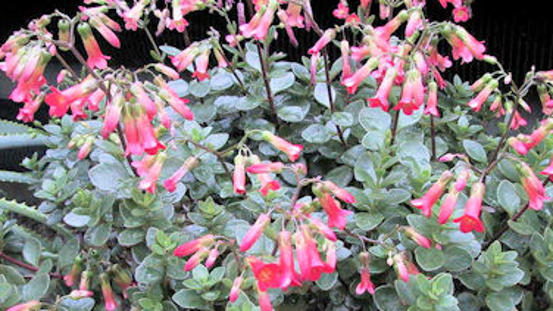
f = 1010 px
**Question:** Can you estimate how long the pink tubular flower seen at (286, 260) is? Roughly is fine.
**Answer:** 28 mm

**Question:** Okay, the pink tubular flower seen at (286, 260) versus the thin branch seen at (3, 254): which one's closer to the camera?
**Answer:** the pink tubular flower

